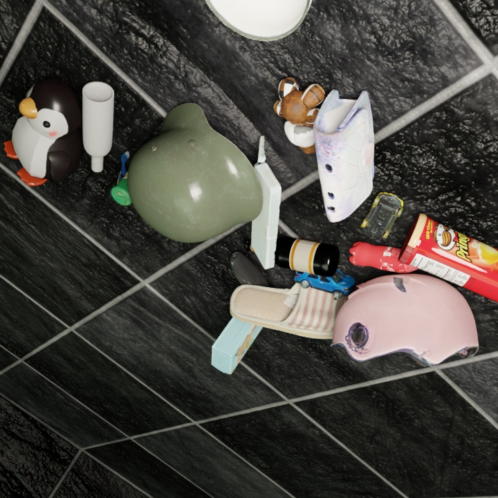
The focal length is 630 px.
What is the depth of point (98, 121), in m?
1.129
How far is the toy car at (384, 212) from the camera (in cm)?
104.1
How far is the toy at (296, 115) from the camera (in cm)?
94.8
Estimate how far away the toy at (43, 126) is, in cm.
115.2
